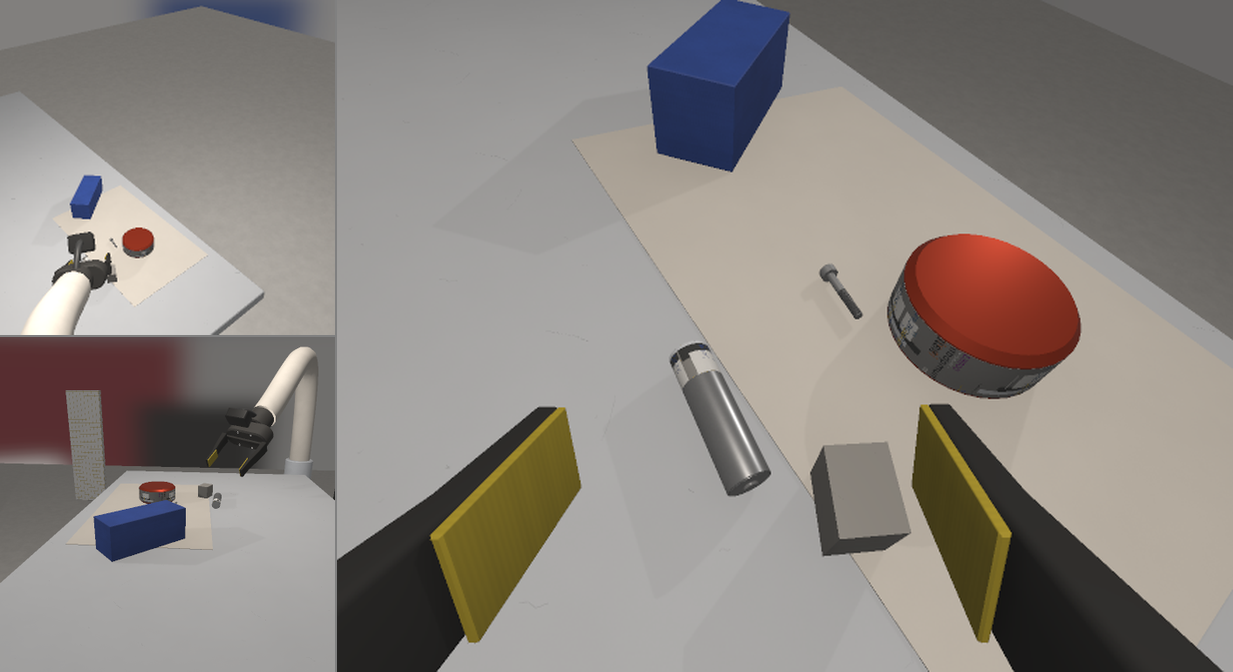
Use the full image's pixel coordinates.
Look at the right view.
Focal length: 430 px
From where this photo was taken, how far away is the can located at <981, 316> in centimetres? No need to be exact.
19 centimeters.

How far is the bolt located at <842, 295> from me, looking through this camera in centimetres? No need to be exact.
23 centimeters.

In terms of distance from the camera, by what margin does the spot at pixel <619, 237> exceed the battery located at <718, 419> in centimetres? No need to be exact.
8 centimeters.

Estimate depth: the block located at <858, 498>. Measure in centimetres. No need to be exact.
15 centimeters.

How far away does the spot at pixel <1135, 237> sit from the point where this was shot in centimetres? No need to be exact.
186 centimeters.

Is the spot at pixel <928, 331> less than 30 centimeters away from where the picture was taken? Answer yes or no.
Yes.

